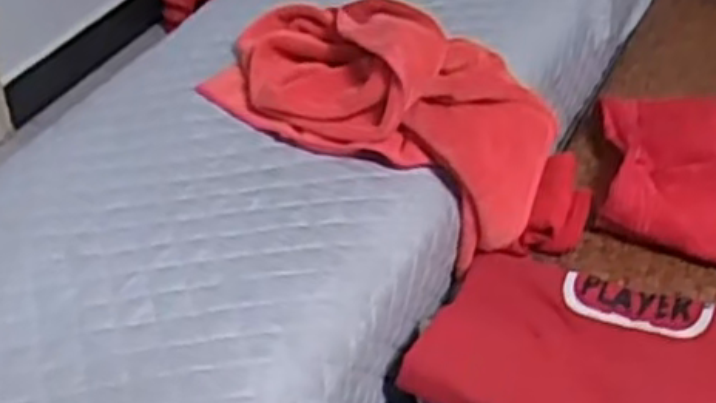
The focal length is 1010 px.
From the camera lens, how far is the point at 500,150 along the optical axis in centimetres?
76.4

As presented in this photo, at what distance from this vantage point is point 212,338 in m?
0.60

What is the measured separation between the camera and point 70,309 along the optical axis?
24.34 inches

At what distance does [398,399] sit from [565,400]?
5.10 inches

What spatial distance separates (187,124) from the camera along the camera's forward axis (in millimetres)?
775

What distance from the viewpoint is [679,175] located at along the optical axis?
0.94 meters

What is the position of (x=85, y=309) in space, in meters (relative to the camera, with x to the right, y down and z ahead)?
(-0.167, 0.066, 0.618)

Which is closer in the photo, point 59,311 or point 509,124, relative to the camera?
point 59,311

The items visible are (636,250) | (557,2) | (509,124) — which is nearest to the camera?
(509,124)

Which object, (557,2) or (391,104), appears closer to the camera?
(391,104)

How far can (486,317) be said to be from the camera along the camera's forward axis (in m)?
0.72

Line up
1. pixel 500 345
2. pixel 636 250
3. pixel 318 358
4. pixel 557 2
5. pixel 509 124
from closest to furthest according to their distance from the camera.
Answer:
pixel 318 358
pixel 500 345
pixel 509 124
pixel 636 250
pixel 557 2

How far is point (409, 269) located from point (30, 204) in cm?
26.6

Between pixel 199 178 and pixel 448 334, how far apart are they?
209mm

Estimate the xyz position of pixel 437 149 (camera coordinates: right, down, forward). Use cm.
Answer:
(5.9, -3.8, 74.5)

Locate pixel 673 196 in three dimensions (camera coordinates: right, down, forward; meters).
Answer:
(0.291, -0.004, 0.926)

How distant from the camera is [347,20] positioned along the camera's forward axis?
2.618 feet

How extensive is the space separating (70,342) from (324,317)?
0.15 metres

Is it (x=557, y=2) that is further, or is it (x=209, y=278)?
(x=557, y=2)

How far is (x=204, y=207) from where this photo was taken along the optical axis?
2.288 ft

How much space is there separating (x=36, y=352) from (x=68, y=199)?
0.450 feet

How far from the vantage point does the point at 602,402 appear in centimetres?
65.1

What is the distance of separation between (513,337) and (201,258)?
225mm
